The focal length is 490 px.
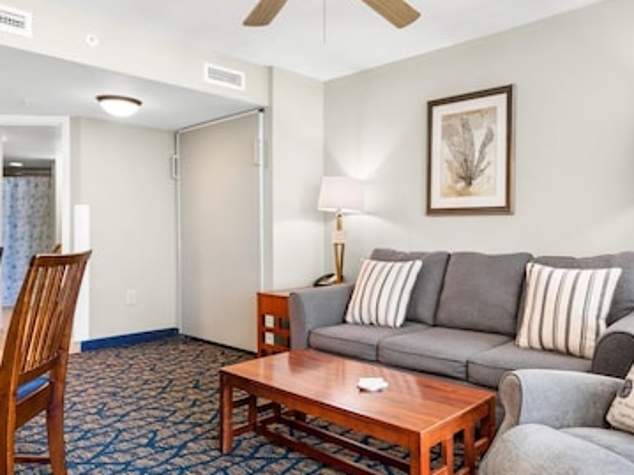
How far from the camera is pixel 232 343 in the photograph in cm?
467

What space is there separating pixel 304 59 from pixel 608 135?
7.60 ft

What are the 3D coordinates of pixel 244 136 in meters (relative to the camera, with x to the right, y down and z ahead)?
(-0.60, -0.89, 4.45)

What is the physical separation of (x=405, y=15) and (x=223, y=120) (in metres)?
2.80

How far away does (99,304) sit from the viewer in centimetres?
485

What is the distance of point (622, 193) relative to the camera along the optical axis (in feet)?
8.46

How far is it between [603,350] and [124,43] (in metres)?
3.34

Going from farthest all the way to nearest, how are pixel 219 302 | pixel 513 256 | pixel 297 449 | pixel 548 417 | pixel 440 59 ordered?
pixel 219 302
pixel 440 59
pixel 513 256
pixel 297 449
pixel 548 417

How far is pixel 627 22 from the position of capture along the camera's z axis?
253 centimetres

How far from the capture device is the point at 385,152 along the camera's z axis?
12.9ft

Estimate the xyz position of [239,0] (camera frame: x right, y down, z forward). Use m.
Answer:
(-0.43, -1.39, 2.96)

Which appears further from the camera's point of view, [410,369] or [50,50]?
[50,50]

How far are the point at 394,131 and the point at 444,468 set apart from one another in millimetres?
2695

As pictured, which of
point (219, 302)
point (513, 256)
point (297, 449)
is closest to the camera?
point (297, 449)

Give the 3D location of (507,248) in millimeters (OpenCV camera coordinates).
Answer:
(1286, 70, 3149)

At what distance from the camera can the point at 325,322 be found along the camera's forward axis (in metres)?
3.32

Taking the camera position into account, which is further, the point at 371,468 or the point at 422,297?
the point at 422,297

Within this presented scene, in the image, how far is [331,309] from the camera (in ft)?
11.0

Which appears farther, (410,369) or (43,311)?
(410,369)

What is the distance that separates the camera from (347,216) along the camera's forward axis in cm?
430

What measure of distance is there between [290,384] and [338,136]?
263 centimetres

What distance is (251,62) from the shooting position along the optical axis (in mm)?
4040

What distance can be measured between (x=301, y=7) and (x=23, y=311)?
219cm
